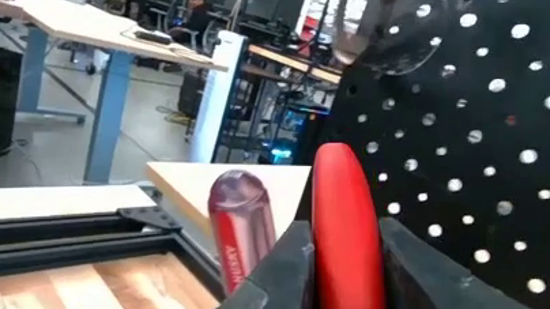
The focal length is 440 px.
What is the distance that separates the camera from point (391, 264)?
0.276ft

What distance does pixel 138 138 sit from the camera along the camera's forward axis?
3.09 meters

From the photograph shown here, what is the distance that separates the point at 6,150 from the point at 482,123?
2.59m

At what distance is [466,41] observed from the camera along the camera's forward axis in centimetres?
21.3

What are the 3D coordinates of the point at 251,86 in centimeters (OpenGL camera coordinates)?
(-18.6, 54.4, -358.2)

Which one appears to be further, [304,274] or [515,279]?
[515,279]

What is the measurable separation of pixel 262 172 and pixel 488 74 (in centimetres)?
74.2

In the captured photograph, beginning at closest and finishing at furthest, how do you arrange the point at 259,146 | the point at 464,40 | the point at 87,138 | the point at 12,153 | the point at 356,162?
1. the point at 356,162
2. the point at 464,40
3. the point at 12,153
4. the point at 87,138
5. the point at 259,146

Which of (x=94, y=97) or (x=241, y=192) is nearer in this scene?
(x=241, y=192)

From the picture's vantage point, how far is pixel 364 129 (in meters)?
0.25

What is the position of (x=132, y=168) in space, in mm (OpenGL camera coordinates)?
(-806, -79, -2552)

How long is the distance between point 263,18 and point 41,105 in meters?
1.91

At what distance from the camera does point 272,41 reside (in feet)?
12.65

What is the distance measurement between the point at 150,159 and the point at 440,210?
2688 mm

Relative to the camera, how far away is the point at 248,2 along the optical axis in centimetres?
386.9

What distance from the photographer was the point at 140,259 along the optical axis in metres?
0.51

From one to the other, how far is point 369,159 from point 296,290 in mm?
187

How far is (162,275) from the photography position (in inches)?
19.24

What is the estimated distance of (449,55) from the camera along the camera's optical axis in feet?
0.72

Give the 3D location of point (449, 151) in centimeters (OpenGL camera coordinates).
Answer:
(8.8, 0.1, -21.7)

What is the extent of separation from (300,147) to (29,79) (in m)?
1.82

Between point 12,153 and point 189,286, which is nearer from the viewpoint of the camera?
point 189,286

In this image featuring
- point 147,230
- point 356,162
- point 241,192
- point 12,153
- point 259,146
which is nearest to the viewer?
point 356,162
